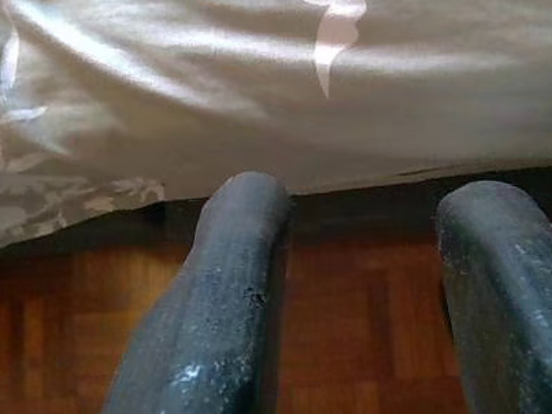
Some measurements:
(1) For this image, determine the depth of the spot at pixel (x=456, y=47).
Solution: 27 centimetres.
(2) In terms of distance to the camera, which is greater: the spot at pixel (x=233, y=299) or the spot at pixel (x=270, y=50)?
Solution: The spot at pixel (x=270, y=50).
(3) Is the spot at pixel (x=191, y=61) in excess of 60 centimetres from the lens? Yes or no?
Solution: No.
